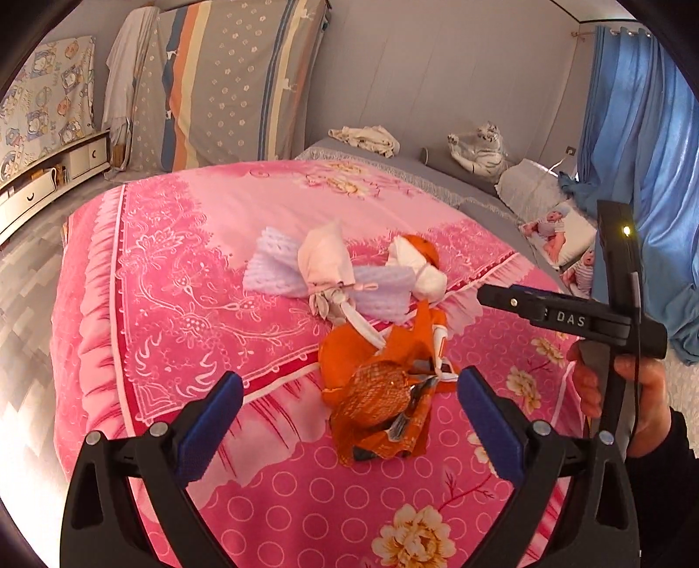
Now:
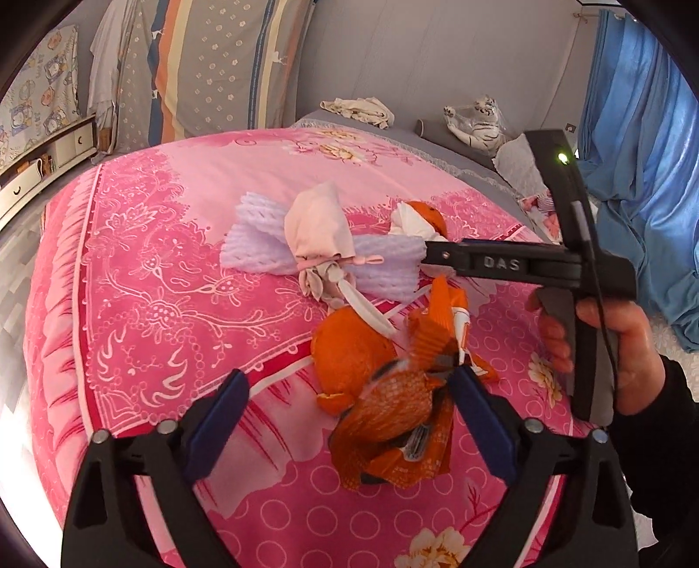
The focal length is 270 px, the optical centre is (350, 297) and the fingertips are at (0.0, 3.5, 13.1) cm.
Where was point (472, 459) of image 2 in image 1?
[450, 450]
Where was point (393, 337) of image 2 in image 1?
[385, 348]
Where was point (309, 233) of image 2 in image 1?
[318, 264]
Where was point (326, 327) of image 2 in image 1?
[329, 339]
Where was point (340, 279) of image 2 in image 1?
[342, 302]
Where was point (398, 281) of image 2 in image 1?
[392, 304]
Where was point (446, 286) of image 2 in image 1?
[428, 308]
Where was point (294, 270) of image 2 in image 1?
[305, 294]
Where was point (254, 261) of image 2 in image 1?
[272, 286]
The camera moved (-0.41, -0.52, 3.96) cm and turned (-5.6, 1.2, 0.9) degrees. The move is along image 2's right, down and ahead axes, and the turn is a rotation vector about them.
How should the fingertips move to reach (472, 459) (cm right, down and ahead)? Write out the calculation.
In image 1: (450, 450)
Lens distortion: too large to triangulate
Estimated depth ≈ 11.8 cm
Right of the camera ≈ 6.8 cm
Down from the camera ≈ 9.0 cm
Offset = (right, down, depth) - fingertips = (6.8, 9.0, 11.8) - (0.0, 3.5, 13.1) = (6.8, 5.5, -1.3) cm
Between the fingers? no
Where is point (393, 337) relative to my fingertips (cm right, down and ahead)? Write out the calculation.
In image 1: (385, 348)
Lens distortion: small
Without the rotation = (385, 348) rotated by (5.6, -1.2, -0.9) degrees = (379, 320)
Parallax in y = 320 - 337 = -17 px
Pixels from centre = 320 - 297 = 23 px
Depth = (focal length · move down - pixels from centre · move ahead) / parallax = (270 · (-0.52) - 23 · 3.96) / (-17) = (-140.4 - 91.08) / (-17) = -231.48 / (-17) = 13.6 cm
Right of the camera = (x - centre x) · depth / focal length = (393 - 350) · 13.6 / 270 = 2.2 cm
Down from the camera = (y - centre y) · depth / focal length = (337 - 297) · 13.6 / 270 = 2.0 cm
Offset = (right, down, depth) - fingertips = (2.2, 2.0, 13.6) - (0.0, 3.5, 13.1) = (2.2, -1.5, 0.5) cm
Between the fingers? maybe
